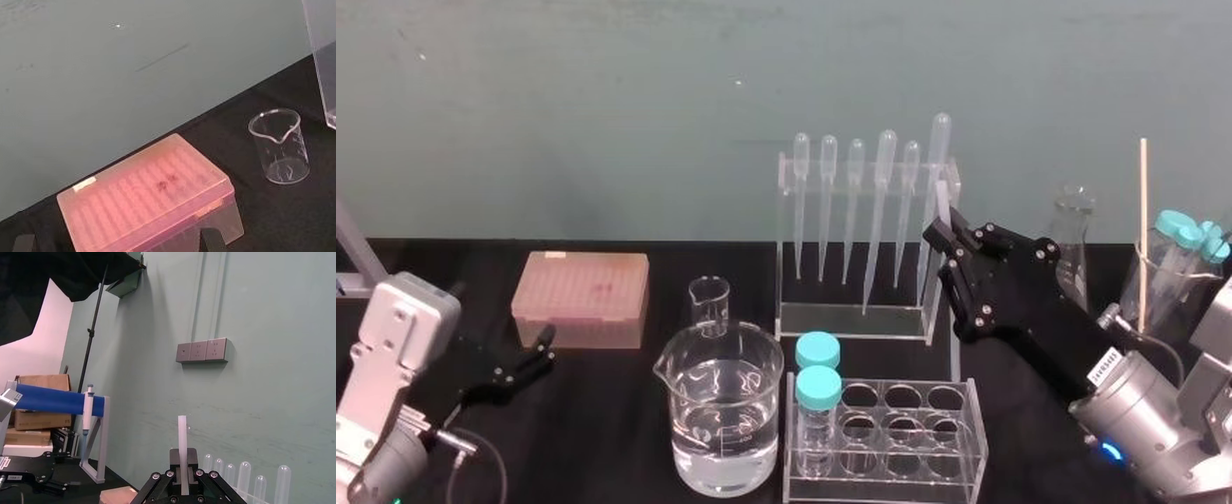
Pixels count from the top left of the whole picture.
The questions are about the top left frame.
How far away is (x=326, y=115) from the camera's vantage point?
1.269 feet

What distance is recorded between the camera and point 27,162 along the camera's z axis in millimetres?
682

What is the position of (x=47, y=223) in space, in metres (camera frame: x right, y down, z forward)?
(-0.124, 0.100, 0.425)

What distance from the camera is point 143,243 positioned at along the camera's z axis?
293 millimetres

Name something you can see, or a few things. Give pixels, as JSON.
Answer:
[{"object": "small beaker", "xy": [280, 146]}]

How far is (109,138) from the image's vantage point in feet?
2.40

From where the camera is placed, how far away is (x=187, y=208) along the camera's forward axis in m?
0.30

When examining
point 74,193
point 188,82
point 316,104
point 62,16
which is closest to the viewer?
point 74,193

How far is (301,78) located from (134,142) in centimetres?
35.4

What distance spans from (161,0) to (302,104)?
0.33 metres

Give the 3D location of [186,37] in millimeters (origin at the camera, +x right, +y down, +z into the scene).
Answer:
(31, -152, 720)

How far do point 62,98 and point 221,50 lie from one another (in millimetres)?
295

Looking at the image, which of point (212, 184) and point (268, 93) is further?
point (268, 93)

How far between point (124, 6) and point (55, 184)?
0.32m

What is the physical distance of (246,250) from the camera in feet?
1.04

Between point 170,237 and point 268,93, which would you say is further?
point 268,93

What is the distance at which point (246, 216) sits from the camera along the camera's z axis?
1.131 feet

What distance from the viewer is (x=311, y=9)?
1.112 ft
